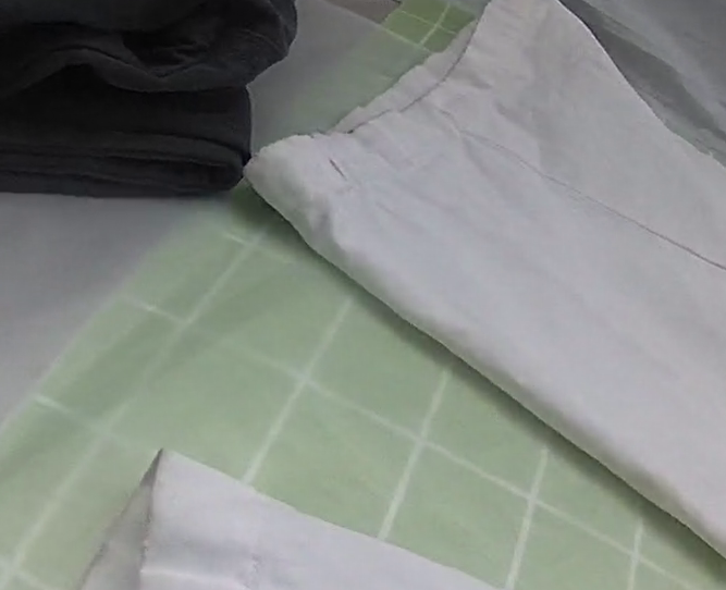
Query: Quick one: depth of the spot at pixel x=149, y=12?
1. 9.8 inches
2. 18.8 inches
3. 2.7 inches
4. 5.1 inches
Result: 1.
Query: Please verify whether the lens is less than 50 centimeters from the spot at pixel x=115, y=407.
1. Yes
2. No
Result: 1.
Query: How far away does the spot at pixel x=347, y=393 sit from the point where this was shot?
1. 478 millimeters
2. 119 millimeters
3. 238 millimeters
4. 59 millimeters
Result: 3.
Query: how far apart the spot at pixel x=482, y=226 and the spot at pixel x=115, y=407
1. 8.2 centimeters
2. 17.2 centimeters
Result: 2.
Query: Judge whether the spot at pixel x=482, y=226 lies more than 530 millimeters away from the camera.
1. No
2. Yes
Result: 1.
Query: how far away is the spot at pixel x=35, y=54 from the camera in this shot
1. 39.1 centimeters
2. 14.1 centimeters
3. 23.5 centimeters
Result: 3.
